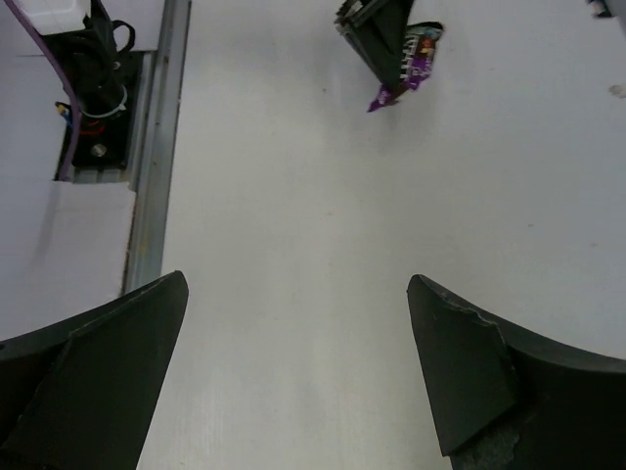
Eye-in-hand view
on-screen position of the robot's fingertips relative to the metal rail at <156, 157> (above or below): below
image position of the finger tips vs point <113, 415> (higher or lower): higher
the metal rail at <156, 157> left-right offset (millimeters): left 206
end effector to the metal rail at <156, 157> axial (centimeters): 33
